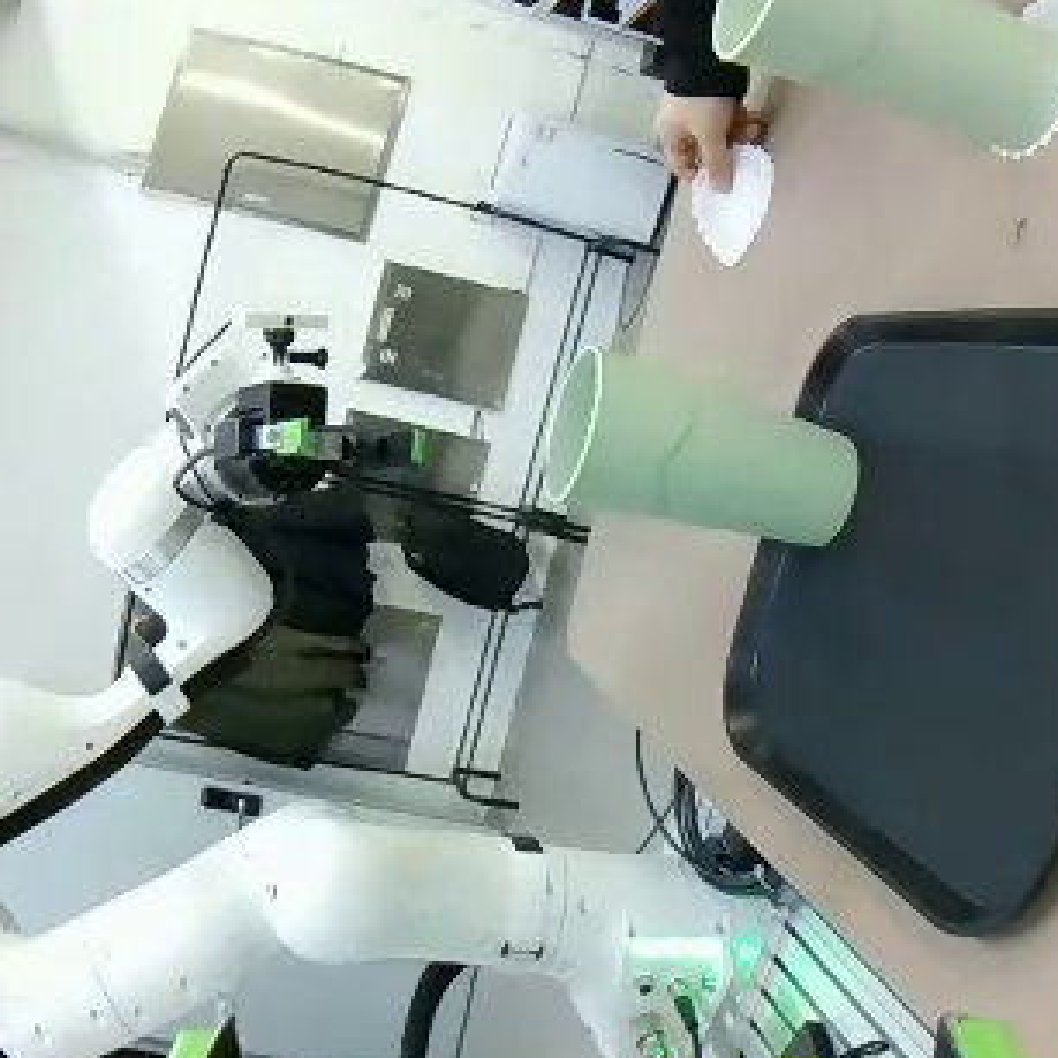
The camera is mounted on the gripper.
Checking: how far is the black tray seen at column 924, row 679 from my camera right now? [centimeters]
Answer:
The black tray seen at column 924, row 679 lies at roughly 57.6cm from the camera.
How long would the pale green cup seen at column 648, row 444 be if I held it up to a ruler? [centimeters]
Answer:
The true length of the pale green cup seen at column 648, row 444, not its pixel size, is 16.8cm.
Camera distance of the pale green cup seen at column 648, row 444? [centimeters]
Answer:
The z-distance from the camera to the pale green cup seen at column 648, row 444 is 62.2cm.
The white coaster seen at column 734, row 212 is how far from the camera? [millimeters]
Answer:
The camera sees the white coaster seen at column 734, row 212 at a depth of 928mm.
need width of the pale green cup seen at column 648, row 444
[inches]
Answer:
The pale green cup seen at column 648, row 444 measures 2.7in across.
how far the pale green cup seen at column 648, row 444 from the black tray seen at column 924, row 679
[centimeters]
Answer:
The pale green cup seen at column 648, row 444 and the black tray seen at column 924, row 679 are 18.0cm apart.
